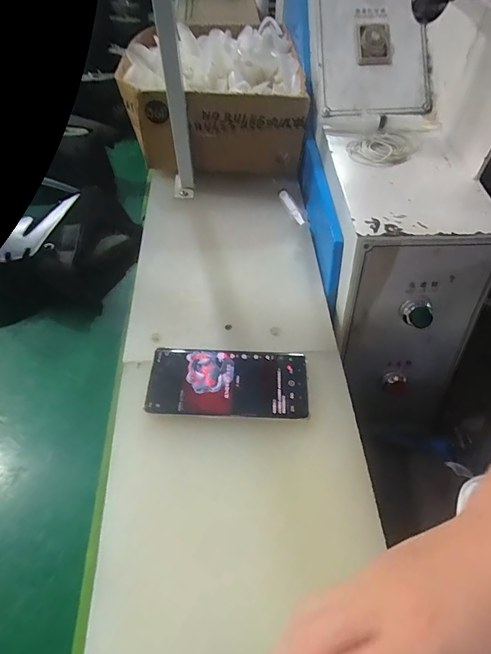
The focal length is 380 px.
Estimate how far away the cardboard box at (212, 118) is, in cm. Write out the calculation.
Edges: (115, 78), (307, 117)
Real size across the view ~ 33.5 cm
Apparent size = sqrt((307 - 115)**2 + (117 - 78)**2) = 196 px
Depth = focal length * real size / apparent size = 380 * 33.5 / 196 = 64.9 cm
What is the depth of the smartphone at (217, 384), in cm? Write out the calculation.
Edges: (148, 381), (307, 387)
Real size across the view ~ 16.3 cm
Apparent size = sqrt((307 - 148)**2 + (387 - 381)**2) = 159 px
Depth = focal length * real size / apparent size = 380 * 16.3 / 159 = 39.0 cm
